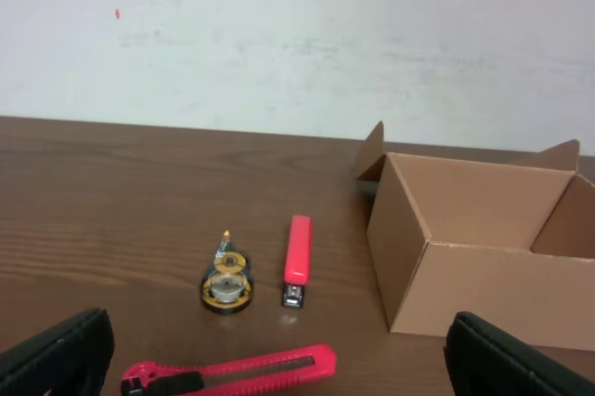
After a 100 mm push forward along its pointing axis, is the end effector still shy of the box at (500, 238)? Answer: yes
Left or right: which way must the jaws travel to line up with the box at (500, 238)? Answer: right
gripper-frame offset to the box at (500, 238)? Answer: 245 mm right; 139 mm down; 270 mm forward
